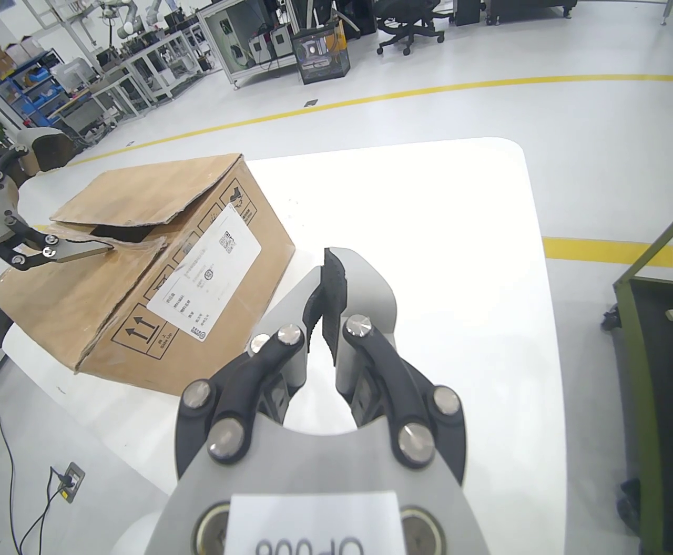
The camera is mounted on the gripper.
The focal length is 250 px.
From where this photo was taken, how far away is the spot at pixel column 441, row 359? Answer: about 24.8 cm
Please report the distance between the lens and the spot at pixel column 331, row 485. Answer: about 5.1 cm
Looking at this photo, would you say the spot at pixel column 327, row 122 is nearer to the camera than the spot at pixel column 374, row 167? Answer yes or no. Answer: no
Camera distance of the spot at pixel column 457, row 157? Answer: about 39.9 cm
Can you tell how far the spot at pixel column 373, row 124 is from the camera? Answer: about 168.2 cm
